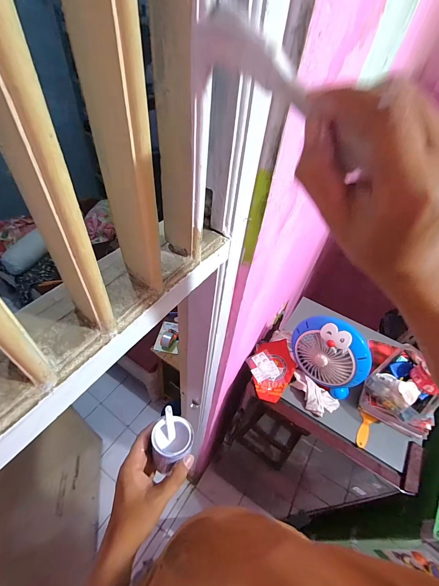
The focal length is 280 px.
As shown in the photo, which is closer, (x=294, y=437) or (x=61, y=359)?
(x=61, y=359)

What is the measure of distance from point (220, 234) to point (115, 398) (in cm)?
208.7

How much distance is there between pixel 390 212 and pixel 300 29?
22.3 centimetres

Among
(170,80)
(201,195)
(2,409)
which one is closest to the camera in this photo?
(2,409)

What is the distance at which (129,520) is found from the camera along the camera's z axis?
0.308m

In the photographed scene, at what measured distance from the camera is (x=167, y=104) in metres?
0.240

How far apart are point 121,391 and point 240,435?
3.197 feet

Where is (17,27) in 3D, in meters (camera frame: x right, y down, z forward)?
(-0.082, -0.107, 0.115)

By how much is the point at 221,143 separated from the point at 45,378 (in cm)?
28.4

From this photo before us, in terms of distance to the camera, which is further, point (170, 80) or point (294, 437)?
point (294, 437)

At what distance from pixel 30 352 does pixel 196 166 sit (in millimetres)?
207

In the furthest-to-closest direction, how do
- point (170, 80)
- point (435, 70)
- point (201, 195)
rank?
point (435, 70)
point (201, 195)
point (170, 80)

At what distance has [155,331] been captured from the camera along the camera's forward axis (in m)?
1.676

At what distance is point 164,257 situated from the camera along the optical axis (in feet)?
1.095

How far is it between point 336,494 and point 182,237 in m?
2.071

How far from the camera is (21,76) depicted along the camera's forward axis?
121 mm

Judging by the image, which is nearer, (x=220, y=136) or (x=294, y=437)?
(x=220, y=136)

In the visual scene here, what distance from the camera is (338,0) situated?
0.281m

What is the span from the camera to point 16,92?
0.124m

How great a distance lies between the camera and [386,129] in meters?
0.131

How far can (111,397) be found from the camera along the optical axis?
206.5 centimetres

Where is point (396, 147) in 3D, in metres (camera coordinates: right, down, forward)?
(0.080, -0.065, 0.132)

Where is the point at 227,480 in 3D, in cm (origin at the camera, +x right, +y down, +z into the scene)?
(5.7, 139.9, 196.7)
